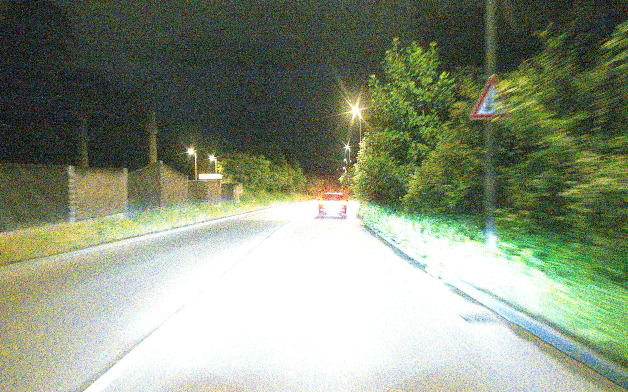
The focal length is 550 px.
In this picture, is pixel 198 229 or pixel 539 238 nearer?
pixel 539 238

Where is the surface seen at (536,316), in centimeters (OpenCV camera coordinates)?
(258, 132, 637)

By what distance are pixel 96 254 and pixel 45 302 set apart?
5.98 meters

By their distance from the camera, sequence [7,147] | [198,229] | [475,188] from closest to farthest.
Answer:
1. [475,188]
2. [198,229]
3. [7,147]

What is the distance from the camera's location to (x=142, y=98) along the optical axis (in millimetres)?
61265

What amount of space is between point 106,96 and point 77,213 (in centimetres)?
6267

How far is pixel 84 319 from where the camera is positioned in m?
6.64

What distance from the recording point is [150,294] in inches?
329

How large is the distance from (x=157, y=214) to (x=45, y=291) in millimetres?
12875

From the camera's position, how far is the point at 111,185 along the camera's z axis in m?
18.3

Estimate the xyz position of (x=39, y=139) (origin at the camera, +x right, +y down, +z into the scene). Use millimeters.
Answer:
(-21925, -4313, 44016)

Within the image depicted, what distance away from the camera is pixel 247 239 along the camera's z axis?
18160 millimetres

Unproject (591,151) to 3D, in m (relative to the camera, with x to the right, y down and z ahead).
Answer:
(3.95, -0.60, 7.83)

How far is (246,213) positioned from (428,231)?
86.0 ft

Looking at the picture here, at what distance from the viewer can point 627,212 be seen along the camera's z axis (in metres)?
6.27

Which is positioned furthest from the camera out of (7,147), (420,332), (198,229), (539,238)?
(7,147)

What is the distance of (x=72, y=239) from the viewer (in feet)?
45.0

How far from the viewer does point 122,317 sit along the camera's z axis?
6.77 m

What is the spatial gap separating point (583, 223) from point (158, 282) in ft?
22.5

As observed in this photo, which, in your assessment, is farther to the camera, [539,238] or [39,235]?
[39,235]

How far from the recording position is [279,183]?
212ft

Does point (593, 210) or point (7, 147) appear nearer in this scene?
point (593, 210)

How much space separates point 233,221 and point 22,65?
29402 millimetres
